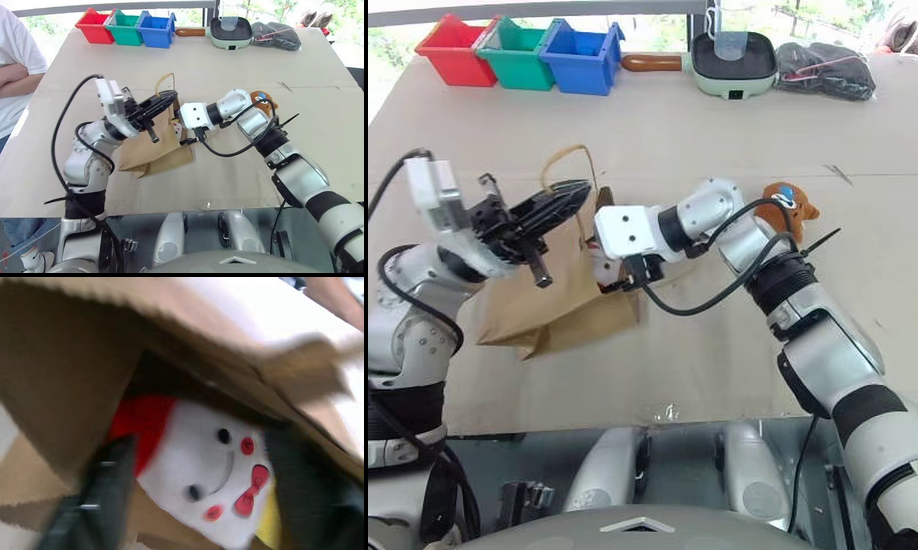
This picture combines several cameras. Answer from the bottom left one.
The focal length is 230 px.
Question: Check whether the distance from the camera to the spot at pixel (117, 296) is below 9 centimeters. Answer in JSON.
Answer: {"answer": true}

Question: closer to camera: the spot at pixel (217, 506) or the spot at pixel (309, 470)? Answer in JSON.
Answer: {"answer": "spot at pixel (309, 470)"}

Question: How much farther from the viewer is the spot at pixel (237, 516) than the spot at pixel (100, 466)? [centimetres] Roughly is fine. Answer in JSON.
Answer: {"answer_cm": 7}

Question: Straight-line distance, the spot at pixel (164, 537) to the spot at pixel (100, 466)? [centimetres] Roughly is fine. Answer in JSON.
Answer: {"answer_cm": 8}

